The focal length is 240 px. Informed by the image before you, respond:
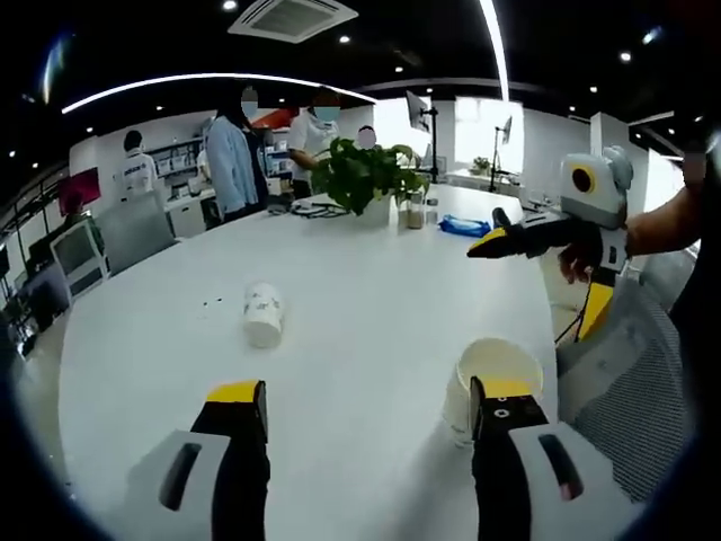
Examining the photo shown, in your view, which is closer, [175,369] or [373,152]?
[175,369]

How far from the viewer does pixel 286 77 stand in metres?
3.06

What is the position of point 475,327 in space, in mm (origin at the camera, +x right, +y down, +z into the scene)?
(178, 93, 351)

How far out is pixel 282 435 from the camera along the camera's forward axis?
19.9 centimetres

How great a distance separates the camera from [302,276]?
0.51 m

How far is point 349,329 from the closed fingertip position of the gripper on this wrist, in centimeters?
23.9

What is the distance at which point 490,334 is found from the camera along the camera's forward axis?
1.089 feet

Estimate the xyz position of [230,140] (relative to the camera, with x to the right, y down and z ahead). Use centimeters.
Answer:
(-80.7, -77.0, 109.3)

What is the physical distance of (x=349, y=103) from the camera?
5462 mm

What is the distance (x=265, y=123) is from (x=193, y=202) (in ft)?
13.04

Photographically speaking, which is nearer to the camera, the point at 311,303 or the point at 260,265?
the point at 311,303

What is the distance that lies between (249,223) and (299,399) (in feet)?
2.82

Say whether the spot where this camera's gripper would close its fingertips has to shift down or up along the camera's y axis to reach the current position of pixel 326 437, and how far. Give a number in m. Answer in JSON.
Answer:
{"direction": "down", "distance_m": 0.126}

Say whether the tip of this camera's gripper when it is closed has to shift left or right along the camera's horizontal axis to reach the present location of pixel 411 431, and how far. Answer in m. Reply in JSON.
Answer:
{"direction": "right", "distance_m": 0.051}

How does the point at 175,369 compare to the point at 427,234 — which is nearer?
the point at 175,369

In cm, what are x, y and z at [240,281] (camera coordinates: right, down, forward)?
(-28.7, 2.6, 49.0)

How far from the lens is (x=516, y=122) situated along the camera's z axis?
379.3cm

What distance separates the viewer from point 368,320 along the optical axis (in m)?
0.38

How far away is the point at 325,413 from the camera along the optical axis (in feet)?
0.76

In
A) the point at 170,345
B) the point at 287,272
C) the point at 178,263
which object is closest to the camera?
the point at 170,345

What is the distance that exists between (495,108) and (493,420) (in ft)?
20.10

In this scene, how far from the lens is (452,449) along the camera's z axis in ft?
0.60

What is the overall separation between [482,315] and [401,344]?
16.2 cm

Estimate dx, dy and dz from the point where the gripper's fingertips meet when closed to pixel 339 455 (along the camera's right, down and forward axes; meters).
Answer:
(-0.024, 0.135, 0.060)

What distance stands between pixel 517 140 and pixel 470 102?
1.44 metres

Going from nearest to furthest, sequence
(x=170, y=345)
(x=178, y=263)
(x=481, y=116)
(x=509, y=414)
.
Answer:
(x=509, y=414) < (x=170, y=345) < (x=178, y=263) < (x=481, y=116)

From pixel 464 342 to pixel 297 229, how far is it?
2.182ft
